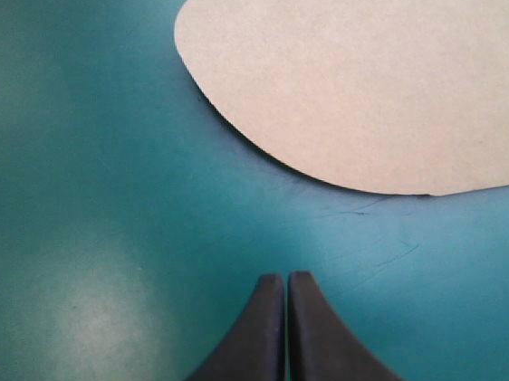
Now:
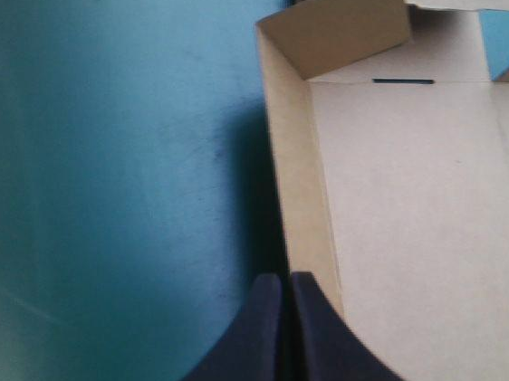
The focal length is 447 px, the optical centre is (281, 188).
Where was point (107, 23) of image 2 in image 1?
out of view
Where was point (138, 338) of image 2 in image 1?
out of view
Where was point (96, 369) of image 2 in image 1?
out of view
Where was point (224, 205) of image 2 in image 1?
out of view
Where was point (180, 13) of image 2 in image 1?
out of view
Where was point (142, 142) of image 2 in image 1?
out of view
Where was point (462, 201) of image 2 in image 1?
out of view
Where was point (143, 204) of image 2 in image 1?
out of view
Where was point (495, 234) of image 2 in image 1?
out of view
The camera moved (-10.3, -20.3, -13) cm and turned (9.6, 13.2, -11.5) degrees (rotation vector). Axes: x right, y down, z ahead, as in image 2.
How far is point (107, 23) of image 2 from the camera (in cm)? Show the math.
Same point in image 1: out of view, so can't triangulate
Estimated depth ≈ 33.4 cm
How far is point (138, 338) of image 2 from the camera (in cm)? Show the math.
Same point in image 1: out of view, so can't triangulate
Estimated depth ≈ 29.3 cm
